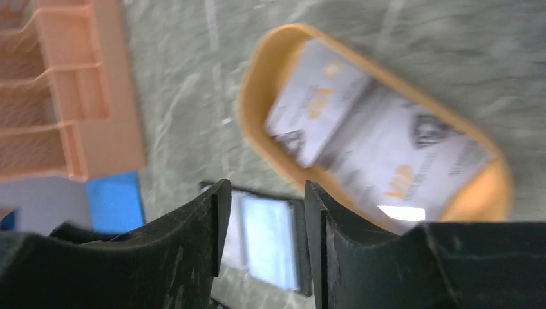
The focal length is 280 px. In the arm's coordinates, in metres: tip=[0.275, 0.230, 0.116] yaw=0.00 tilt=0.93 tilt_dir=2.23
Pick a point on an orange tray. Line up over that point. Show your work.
Orange tray: pixel (480, 203)
Going straight down, the gripper lands at: (349, 159)
Offset right in the picture ~ 0.089 m
Offset up in the picture ~ -0.015 m
Picture right, in the arm's axes = (cos(yaw), sin(yaw)) = (cos(0.00), sin(0.00)) = (1.000, 0.000)
Picture up, in the arm's axes = (-sin(yaw), cos(yaw)) = (0.000, 1.000)
Move = offset right * picture right + offset up * picture up = 0.089 * (1.000, 0.000) + (-0.015) * (0.000, 1.000) = (0.089, -0.015) m
New position = tip + move = (0.275, 0.230) + (0.089, -0.015) = (0.364, 0.215) m
Length of the move = sqrt(0.089**2 + (-0.015)**2) = 0.090 m
Lined up to begin with (within 0.02 m)? 0.090 >= 0.02, so no
